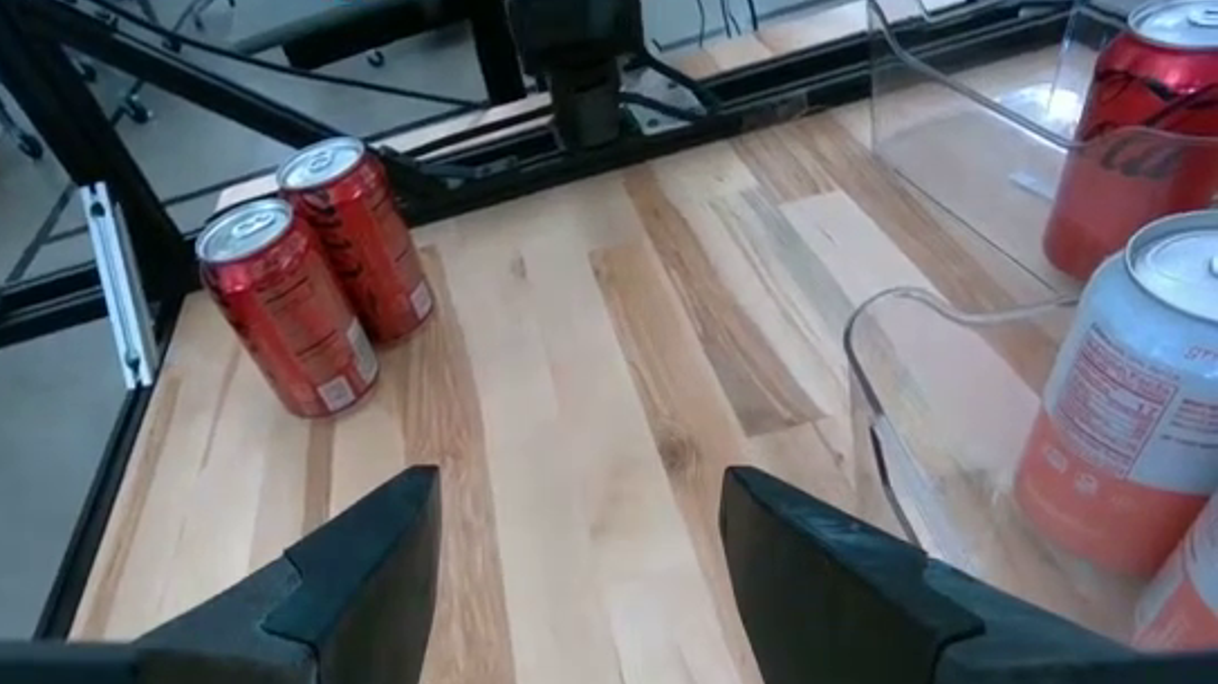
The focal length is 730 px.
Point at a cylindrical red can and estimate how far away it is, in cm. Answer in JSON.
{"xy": [268, 279], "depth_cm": 37.5}
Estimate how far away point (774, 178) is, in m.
0.517
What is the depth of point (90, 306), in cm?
60.0
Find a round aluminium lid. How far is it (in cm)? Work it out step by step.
Pixel: (254, 223)
Opposite edges: (197, 254), (289, 208)
Span in pixels = sqrt((289 - 197)^2 + (254 - 208)^2) = 103 px
Actual span ≈ 5.4 cm
Distance = focal length * actual span / span in pixels = 730 * 5.4 / 103 = 38.3 cm
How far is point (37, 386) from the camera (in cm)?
214.9
